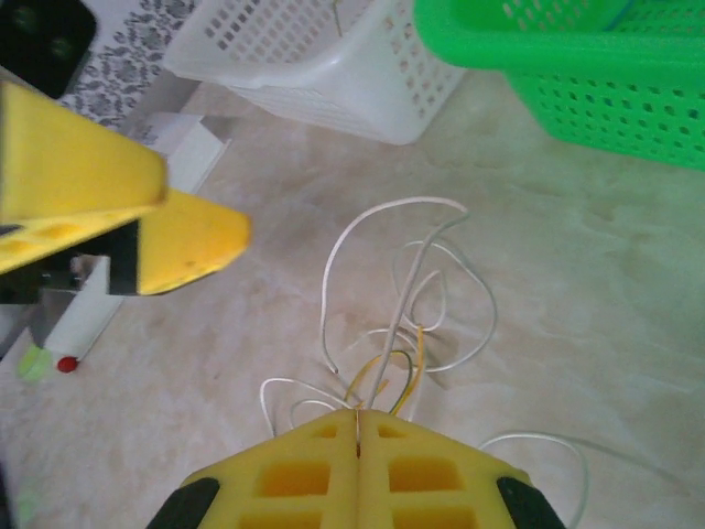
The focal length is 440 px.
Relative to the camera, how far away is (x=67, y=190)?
10.2 centimetres

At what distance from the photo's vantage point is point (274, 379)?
26.9cm

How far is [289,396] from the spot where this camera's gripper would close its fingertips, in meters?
0.174

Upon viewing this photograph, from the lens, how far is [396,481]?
2.76 inches

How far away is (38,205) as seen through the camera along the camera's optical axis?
0.321 ft

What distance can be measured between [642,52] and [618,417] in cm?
12.7

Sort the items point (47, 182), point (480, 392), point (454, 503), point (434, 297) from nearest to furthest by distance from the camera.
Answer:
point (454, 503) < point (47, 182) < point (480, 392) < point (434, 297)

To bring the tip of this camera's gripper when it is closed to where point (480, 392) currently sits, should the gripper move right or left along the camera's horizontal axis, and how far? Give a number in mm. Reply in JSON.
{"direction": "right", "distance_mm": 58}

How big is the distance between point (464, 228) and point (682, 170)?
0.334ft

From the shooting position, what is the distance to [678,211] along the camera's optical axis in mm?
186

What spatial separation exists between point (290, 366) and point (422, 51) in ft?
0.658

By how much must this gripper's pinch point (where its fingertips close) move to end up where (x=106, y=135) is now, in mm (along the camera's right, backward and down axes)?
(-63, -16, -70)

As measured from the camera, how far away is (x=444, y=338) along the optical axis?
0.719ft

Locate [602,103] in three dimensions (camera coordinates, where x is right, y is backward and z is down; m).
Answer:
(0.098, -0.168, -0.065)

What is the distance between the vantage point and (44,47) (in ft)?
0.553

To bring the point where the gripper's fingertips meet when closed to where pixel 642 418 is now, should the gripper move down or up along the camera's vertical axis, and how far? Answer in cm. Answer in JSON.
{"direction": "down", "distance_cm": 2.0}

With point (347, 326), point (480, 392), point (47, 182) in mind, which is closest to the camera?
point (47, 182)

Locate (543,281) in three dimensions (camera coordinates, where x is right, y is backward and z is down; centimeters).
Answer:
(9.0, -20.5, 0.6)

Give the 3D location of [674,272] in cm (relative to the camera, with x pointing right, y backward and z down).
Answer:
(13.2, -17.6, 0.1)

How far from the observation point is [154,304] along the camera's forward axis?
0.392 m

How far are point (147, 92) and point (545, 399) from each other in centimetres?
65.6

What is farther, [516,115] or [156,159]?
[516,115]

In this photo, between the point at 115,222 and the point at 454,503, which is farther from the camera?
the point at 115,222

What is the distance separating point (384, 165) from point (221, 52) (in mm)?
203

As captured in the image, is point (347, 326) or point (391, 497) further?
point (347, 326)

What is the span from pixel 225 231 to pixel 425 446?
0.162 m

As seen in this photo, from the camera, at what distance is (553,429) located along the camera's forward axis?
0.174 m
